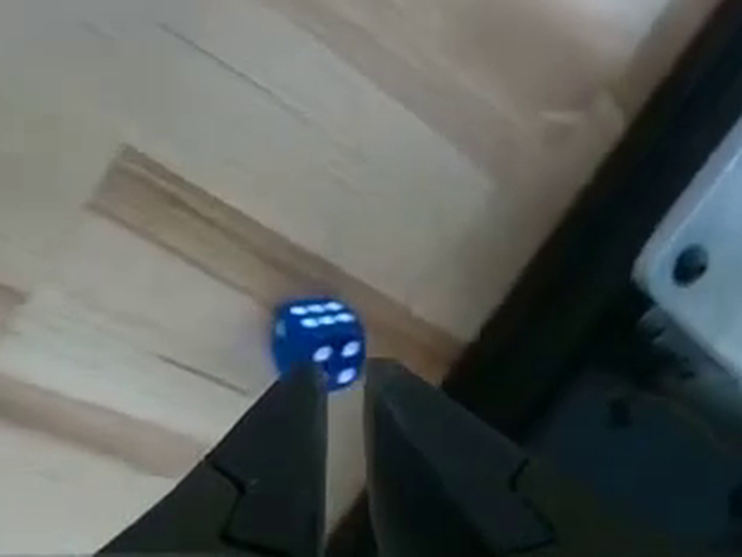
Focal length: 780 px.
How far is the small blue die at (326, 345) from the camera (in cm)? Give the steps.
True span: about 1.9 cm
Endpoints: (272, 345), (365, 345)
Span in the image = 365 - 272 = 93 px
Distance = focal length * true span / span in the image = 780 * 1.9 / 93 = 15.9 cm
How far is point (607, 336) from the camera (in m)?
0.156
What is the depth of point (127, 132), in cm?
12.2
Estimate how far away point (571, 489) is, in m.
0.068
